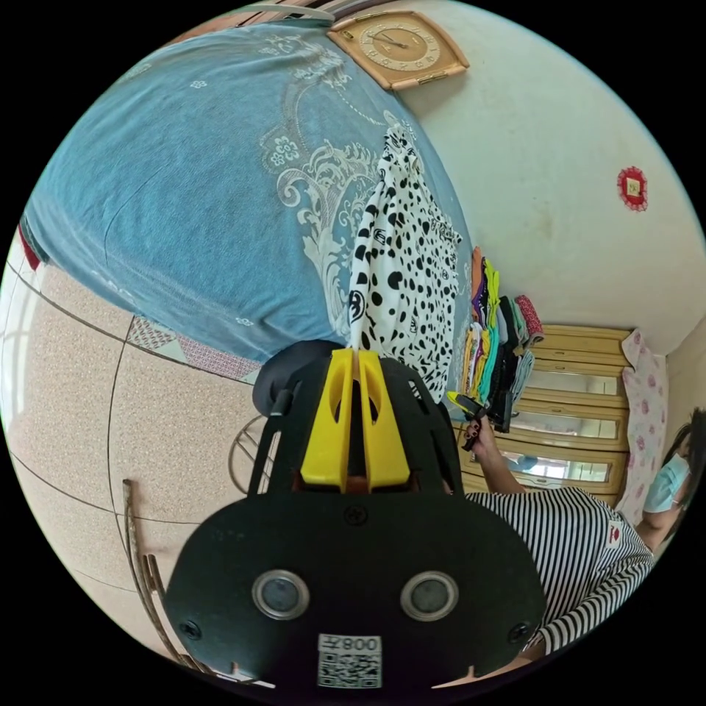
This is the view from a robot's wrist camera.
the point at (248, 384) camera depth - 72cm
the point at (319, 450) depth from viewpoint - 7cm
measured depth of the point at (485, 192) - 73cm
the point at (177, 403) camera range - 52cm
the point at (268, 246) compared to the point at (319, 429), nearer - the point at (319, 429)
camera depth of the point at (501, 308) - 135cm
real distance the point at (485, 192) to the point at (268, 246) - 120cm
